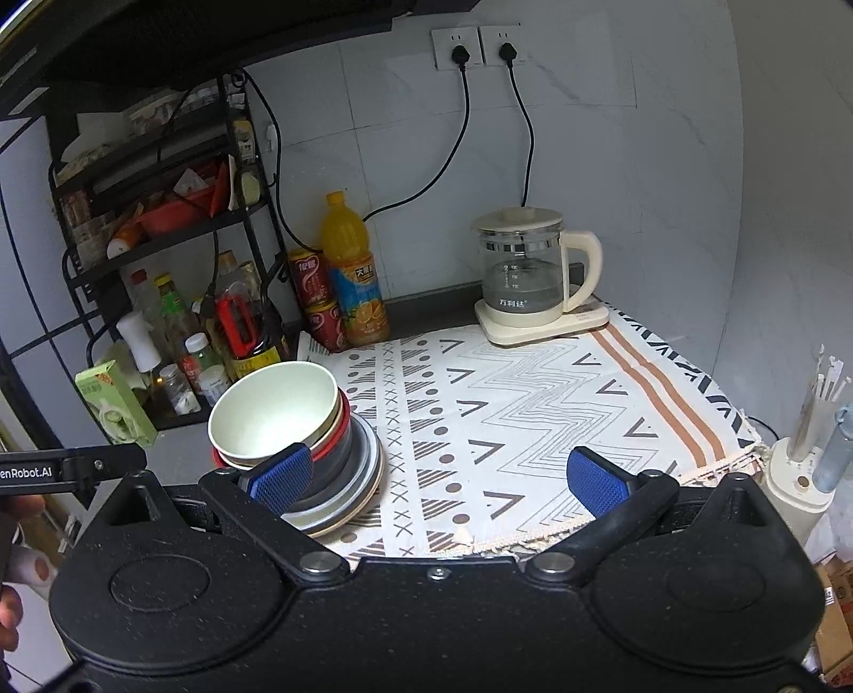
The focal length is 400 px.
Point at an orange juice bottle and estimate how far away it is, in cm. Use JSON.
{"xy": [345, 236], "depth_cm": 63.3}
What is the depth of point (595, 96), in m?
0.64
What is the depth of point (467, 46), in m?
0.56
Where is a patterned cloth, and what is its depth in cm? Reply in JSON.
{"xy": [478, 424], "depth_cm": 51.6}
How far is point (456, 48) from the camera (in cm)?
55.5
